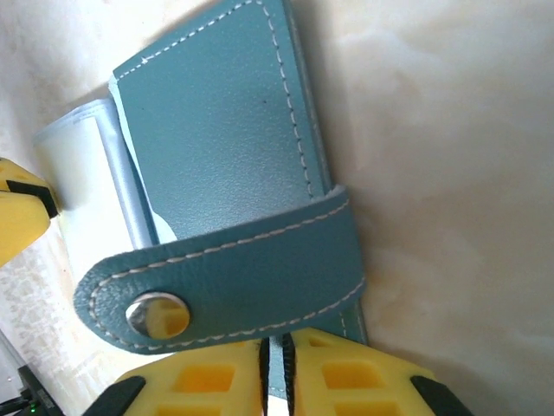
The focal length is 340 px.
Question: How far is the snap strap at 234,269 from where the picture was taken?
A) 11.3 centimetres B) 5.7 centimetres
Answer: B

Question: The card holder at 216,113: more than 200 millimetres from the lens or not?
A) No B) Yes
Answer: A

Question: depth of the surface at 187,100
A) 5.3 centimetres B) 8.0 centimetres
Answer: B

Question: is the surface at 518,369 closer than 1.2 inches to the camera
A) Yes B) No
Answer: B

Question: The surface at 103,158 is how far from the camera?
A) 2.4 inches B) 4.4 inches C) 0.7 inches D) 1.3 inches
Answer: B

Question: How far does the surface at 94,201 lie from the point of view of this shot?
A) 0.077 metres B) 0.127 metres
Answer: B

